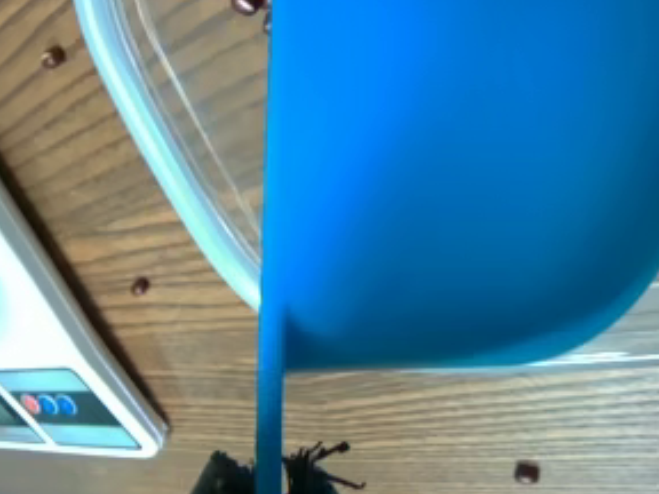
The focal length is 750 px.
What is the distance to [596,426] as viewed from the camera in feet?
0.77

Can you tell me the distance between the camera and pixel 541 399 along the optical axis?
0.775ft

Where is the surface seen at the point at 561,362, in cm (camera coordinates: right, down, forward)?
(6.8, 3.4, 22.3)

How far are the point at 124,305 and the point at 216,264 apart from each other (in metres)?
0.16

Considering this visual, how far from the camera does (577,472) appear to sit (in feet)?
0.81

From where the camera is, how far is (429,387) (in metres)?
0.25

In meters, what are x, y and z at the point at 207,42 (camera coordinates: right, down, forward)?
(-0.026, -0.043, 0.153)

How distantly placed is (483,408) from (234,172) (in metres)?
0.14

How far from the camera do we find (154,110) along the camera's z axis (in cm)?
14.0

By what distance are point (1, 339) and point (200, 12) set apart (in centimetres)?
22.3

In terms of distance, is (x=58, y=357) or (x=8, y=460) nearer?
(x=58, y=357)

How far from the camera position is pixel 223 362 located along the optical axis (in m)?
0.30

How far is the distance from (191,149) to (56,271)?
0.579 ft

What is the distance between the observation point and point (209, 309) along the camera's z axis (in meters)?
0.28

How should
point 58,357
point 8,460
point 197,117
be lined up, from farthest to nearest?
point 8,460 > point 58,357 > point 197,117

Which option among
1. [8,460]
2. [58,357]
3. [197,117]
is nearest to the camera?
[197,117]

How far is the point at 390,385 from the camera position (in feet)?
0.86

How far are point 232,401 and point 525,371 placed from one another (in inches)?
5.06

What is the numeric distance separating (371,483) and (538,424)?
3.29 inches

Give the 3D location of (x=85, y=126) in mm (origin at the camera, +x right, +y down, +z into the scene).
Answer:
(-86, -42, 255)

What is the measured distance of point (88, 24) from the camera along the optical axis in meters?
0.13
